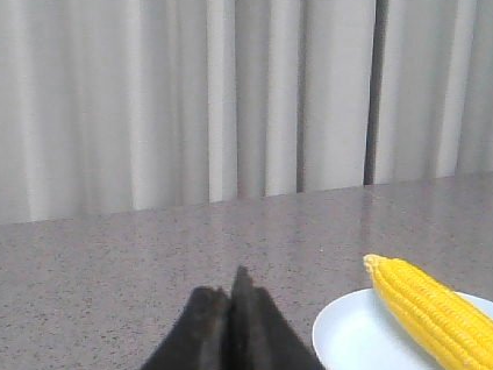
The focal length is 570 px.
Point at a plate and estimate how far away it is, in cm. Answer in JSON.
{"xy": [362, 346], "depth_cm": 45.3}
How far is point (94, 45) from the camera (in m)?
0.715
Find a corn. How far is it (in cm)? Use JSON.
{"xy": [485, 358], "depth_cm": 37.9}
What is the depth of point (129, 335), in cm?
47.7
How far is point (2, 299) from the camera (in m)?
0.541
